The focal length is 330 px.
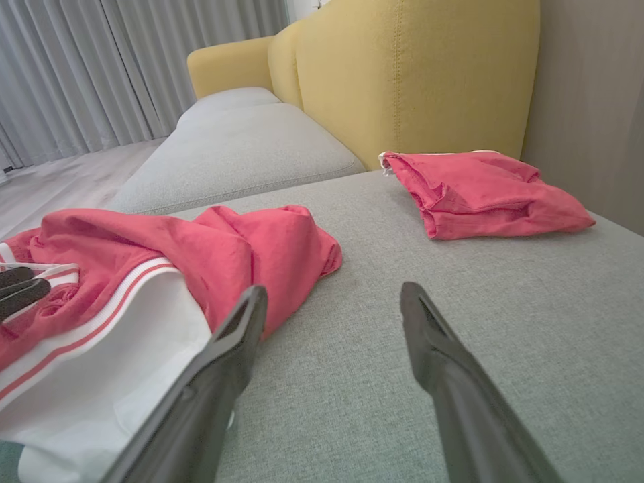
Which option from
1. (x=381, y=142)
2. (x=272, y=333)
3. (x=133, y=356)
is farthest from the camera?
(x=381, y=142)

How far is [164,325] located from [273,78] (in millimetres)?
2525

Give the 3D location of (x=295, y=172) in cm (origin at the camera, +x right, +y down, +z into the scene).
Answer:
(-5.3, -13.8, 68.2)

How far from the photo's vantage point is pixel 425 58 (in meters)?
0.581

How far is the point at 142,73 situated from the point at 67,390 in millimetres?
3809

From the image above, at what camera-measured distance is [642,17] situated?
46.4 cm

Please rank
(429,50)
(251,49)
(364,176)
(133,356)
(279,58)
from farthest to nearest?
(251,49) > (279,58) > (429,50) > (364,176) > (133,356)

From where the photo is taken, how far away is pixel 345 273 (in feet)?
0.918

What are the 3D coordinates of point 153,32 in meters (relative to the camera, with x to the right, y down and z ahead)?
(-1.526, -1.889, 3.114)

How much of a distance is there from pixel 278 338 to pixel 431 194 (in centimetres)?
20.3

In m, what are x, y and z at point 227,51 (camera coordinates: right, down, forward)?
(-0.705, -1.415, 2.582)

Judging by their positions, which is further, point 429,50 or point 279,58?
point 279,58

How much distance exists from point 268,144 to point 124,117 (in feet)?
10.703

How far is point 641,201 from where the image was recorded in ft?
1.911

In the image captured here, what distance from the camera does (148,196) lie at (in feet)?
2.179

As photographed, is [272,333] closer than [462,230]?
Yes

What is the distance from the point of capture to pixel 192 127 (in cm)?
121.2

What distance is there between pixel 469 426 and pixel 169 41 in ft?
12.812

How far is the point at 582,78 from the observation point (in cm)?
57.4

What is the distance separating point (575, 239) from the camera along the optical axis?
29.6cm

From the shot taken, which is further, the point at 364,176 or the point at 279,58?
the point at 279,58

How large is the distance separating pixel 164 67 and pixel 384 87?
132.15 inches

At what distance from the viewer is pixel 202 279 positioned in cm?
21.6
